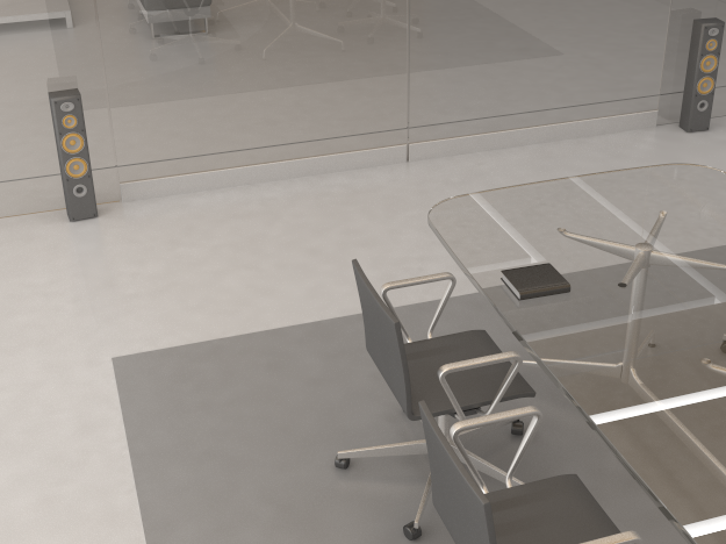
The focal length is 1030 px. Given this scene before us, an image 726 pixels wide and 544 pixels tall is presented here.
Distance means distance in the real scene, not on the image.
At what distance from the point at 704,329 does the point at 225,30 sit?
3249mm

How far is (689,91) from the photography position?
647 centimetres

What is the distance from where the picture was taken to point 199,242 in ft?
17.5

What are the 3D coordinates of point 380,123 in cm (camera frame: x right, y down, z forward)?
(10, -87, 604)

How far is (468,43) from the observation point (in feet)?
19.6

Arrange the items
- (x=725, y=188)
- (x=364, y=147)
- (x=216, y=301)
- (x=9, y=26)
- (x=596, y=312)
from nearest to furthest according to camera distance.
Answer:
(x=596, y=312) → (x=725, y=188) → (x=216, y=301) → (x=9, y=26) → (x=364, y=147)

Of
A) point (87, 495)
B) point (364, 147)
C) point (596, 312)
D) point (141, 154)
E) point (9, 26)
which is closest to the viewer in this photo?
point (596, 312)

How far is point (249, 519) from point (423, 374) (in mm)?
770

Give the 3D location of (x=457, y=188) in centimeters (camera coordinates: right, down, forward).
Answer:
(54, -47, 587)

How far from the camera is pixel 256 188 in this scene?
19.3ft

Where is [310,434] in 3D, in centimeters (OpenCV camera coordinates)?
(-20, 61, 394)

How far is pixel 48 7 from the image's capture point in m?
5.16

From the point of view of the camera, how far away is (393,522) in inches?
139

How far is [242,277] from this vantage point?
5005 mm

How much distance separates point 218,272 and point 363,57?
5.25 ft

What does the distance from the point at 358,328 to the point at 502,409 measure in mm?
824

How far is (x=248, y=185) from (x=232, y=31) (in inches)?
35.7

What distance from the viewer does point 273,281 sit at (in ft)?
16.3

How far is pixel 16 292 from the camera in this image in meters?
4.90

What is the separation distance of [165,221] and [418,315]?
1648 mm

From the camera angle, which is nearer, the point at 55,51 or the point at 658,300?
the point at 658,300

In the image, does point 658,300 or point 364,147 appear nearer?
point 658,300

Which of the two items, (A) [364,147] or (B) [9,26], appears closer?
(B) [9,26]
